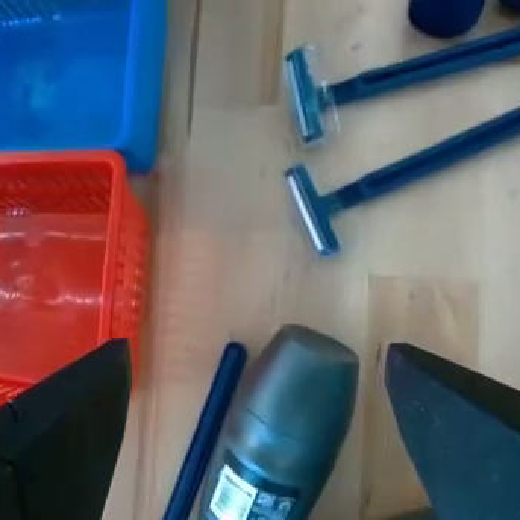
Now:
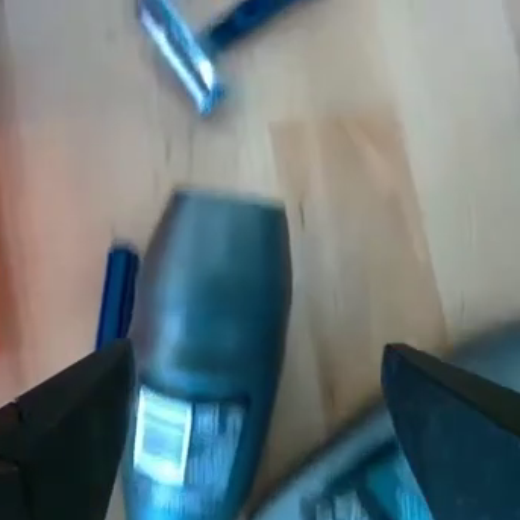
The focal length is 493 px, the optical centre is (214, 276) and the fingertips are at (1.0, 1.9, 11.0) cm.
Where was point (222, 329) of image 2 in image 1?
[292, 443]
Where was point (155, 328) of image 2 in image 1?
[245, 426]
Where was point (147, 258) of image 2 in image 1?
[251, 371]
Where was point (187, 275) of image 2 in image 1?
[277, 396]
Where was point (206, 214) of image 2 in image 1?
[301, 357]
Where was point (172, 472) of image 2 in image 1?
out of view
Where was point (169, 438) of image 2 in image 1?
[238, 498]
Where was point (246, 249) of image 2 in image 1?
[324, 390]
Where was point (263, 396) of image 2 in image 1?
[309, 496]
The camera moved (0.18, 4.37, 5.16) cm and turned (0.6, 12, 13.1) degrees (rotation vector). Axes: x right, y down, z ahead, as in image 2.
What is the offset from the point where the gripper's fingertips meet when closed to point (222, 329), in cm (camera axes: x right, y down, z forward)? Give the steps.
Match in image 1: (292, 443)
Lens distortion: small
With the camera's turn undone = (292, 443) rotated by (-0.6, -12, -13.1) degrees = (225, 436)
Parallax in y = 436 - 329 = 107 px
Pixels from centre = 436 - 276 = 160 px
Depth = (focal length × move down - pixels from centre × move ahead) / parallax = (493 × 4.37 - 160 × 5.16) / 107 = (2154.41 - 825.6) / 107 = 1328.81 / 107 = 12.4 cm
Right of the camera = (x - centre x) × depth / focal length = (222 - 214) × 12.4 / 493 = 0.2 cm
Down from the camera = (y - centre y) × depth / focal length = (329 - 276) × 12.4 / 493 = 1.3 cm
Offset = (right, down, depth) - fingertips = (0.2, 1.3, 12.4) - (1.0, 1.9, 11.0) = (-0.8, -0.6, 1.4) cm
If I closed now, would that point be between the fingertips? maybe
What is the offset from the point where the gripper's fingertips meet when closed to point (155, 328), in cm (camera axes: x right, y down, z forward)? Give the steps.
Match in image 1: (245, 426)
Lens distortion: small
With the camera's turn undone = (245, 426) rotated by (-0.6, -12, -13.1) degrees = (176, 433)
Parallax in y = 433 - 328 = 105 px
Pixels from centre = 433 - 276 = 157 px
Depth = (focal length × move down - pixels from centre × move ahead) / parallax = (493 × 4.37 - 157 × 5.16) / 105 = (2154.41 - 810.12) / 105 = 1344.29 / 105 = 12.8 cm
Right of the camera = (x - centre x) × depth / focal length = (155 - 214) × 12.8 / 493 = -1.5 cm
Down from the camera = (y - centre y) × depth / focal length = (328 - 276) × 12.8 / 493 = 1.4 cm
Offset = (right, down, depth) - fingertips = (-1.5, 1.4, 12.8) - (1.0, 1.9, 11.0) = (-2.5, -0.5, 1.8) cm
If I closed now, would that point be between the fingertips? no
